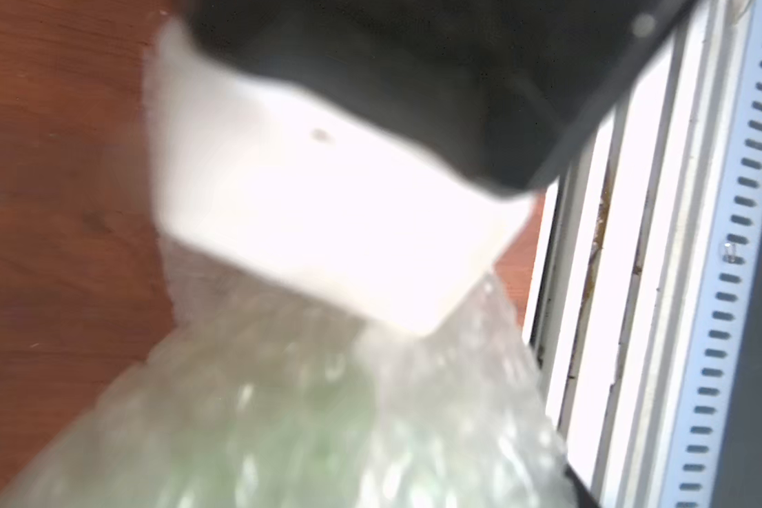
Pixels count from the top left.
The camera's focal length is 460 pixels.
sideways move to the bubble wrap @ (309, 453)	0.5 in to the left
